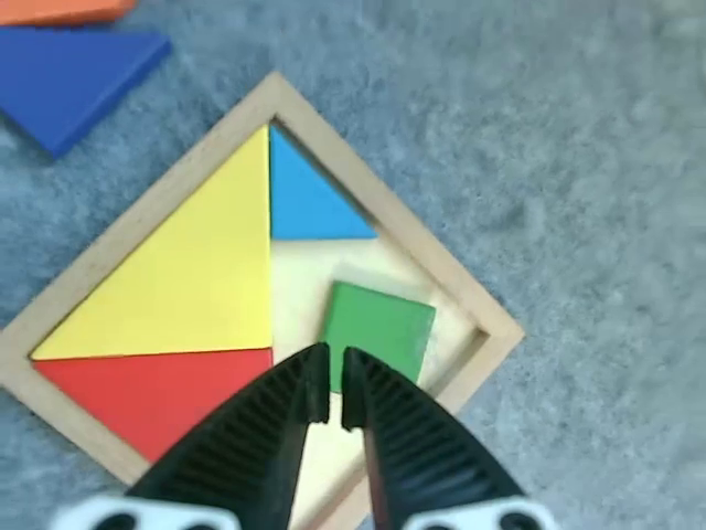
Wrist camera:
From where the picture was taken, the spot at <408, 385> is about 108 millimetres away.
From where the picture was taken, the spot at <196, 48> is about 153 millimetres away.
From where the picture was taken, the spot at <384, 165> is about 168 millimetres away.
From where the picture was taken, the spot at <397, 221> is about 162 millimetres away.
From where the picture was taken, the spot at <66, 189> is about 148 millimetres away.
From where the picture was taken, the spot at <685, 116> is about 194 millimetres away.
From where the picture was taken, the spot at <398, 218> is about 162 millimetres away.
